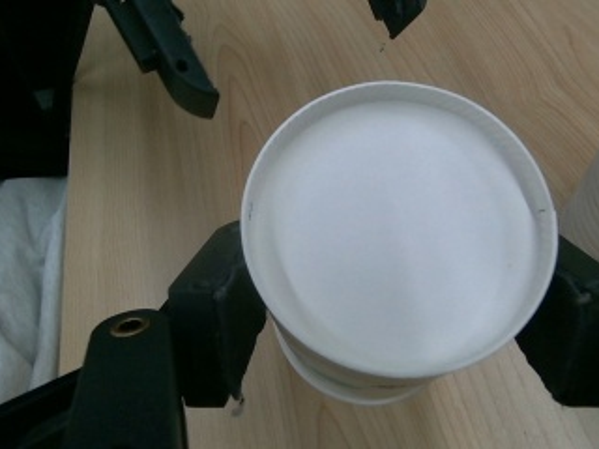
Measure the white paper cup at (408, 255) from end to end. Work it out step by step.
Actual span ≈ 5.6 cm
Edge pixels: (328, 94), (463, 365)
Span in the image = √((463 − 328)² + (365 − 94)²) = 303 px
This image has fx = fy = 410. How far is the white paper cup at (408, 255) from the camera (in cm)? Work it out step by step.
Distance from the camera = focal length × actual span / span in the image = 410 × 5.6 / 303 = 7.6 cm
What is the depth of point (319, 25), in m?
0.31
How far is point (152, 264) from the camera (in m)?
0.23
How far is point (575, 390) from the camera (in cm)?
7.4
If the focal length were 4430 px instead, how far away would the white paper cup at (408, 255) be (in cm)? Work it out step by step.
Distance from the camera = focal length × actual span / span in the image = 4430 × 5.6 / 303 = 81.9 cm
